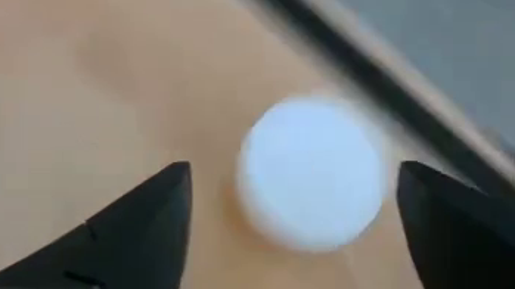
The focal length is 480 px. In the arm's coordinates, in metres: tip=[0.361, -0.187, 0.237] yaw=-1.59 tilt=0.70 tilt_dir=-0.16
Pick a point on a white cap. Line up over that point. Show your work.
White cap: at (312, 162)
Spot straight below the gripper: (286, 208)
Offset right in the picture ≈ 0.008 m
Offset up in the picture ≈ 0.013 m
Picture right, in the arm's axes = (cos(yaw), sin(yaw)) = (cos(-1.59), sin(-1.59)) = (-0.019, -1.000)
Picture up, in the arm's axes = (-sin(yaw), cos(yaw)) = (1.000, -0.019)
Move = offset right × picture right + offset up × picture up = 0.008 × (-0.019, -1.000) + 0.013 × (1.000, -0.019) = (0.013, -0.008) m
Goal = tip + move = (0.361, -0.187) + (0.013, -0.008) = (0.374, -0.195) m
Length of the move = √(0.013² + (-0.008)²) = 0.015 m
Lined up before moving (within 0.02 m)? 0.015 < 0.02, so yes
